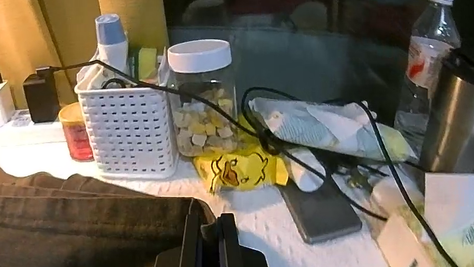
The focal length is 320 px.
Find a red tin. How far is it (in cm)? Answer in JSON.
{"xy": [76, 132], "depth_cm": 37.5}
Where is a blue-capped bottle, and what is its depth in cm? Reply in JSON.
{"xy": [111, 44], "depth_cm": 33.2}
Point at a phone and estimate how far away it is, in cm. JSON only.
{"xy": [321, 215], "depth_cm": 29.6}
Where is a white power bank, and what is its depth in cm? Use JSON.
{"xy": [414, 262], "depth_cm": 20.5}
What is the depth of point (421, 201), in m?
0.269
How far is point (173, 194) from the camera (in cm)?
34.4
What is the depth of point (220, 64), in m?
0.302
